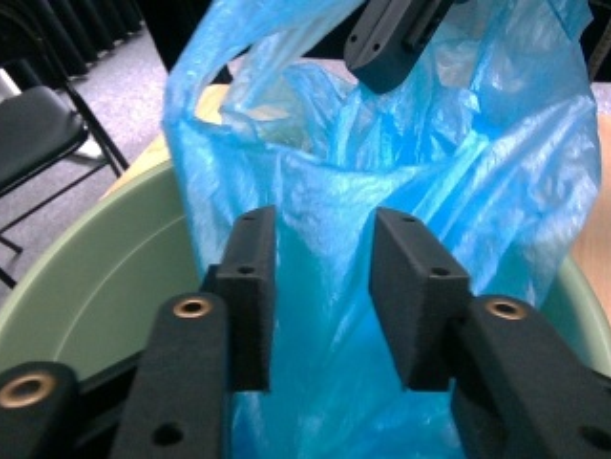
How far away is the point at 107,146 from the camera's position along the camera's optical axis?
1066mm

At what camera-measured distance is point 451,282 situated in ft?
0.242

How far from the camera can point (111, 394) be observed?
0.213 feet

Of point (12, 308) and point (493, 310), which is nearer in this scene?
point (493, 310)

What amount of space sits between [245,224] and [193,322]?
0.118ft

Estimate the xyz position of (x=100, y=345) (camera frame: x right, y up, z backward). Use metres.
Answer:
(-0.102, -0.057, -0.200)

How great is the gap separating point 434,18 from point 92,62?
2.487 metres

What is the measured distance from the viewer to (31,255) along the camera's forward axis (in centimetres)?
133.7

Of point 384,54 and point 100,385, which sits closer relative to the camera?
point 100,385

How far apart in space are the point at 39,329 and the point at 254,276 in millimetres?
149

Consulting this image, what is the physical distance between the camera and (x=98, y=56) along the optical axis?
2.202 m

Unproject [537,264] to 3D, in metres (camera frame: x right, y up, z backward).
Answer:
(0.071, -0.011, -0.130)

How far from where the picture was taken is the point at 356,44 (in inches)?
6.67

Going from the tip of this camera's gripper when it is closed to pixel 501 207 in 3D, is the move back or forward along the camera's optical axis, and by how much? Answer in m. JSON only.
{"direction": "forward", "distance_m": 0.040}

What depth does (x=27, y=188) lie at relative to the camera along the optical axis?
61.11 inches

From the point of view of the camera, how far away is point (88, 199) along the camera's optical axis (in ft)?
4.804

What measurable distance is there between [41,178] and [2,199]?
157 millimetres

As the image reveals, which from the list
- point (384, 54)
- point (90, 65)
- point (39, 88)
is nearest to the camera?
point (384, 54)

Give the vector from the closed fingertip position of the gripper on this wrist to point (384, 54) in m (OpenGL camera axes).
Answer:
(0.025, 0.072, -0.041)

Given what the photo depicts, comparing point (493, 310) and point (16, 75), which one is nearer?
point (493, 310)

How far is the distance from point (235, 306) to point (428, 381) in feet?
0.130

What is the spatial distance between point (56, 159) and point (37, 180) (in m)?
0.762

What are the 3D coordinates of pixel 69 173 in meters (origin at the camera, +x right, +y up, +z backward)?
(-0.916, 0.219, -1.562)

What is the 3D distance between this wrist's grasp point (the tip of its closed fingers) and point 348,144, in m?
0.086

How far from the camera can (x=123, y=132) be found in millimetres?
1716

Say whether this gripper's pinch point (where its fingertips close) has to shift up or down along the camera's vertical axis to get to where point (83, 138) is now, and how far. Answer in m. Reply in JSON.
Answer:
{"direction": "up", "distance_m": 0.234}

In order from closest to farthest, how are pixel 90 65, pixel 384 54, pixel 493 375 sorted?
pixel 493 375
pixel 384 54
pixel 90 65
